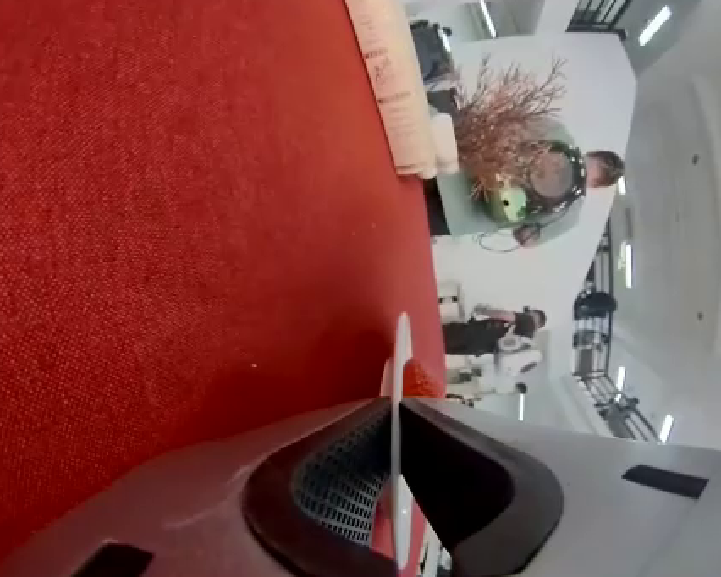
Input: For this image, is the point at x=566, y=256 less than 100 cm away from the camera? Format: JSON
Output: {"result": false}
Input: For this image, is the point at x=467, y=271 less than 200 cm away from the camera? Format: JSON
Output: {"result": false}
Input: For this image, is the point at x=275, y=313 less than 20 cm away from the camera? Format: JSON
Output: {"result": true}
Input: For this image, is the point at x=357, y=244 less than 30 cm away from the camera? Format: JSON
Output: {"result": true}
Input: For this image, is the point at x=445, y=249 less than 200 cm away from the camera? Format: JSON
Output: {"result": false}
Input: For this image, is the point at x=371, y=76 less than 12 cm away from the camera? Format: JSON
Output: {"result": false}
